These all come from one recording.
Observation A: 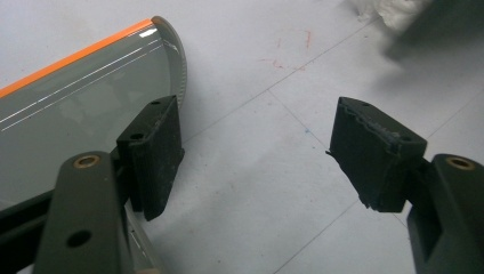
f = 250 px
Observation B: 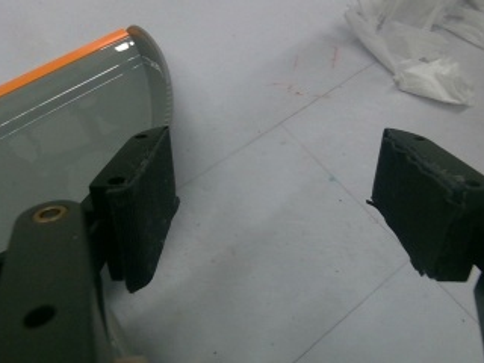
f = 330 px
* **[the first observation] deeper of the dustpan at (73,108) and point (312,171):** the dustpan at (73,108)
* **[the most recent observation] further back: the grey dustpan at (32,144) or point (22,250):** the grey dustpan at (32,144)
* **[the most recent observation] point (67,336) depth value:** 0.051 m
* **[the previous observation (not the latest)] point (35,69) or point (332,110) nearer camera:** point (332,110)
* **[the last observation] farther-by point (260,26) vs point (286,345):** 0.088 m
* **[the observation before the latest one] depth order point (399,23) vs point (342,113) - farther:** point (399,23)
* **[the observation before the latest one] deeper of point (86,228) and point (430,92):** point (430,92)
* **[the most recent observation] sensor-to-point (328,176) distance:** 0.162 m
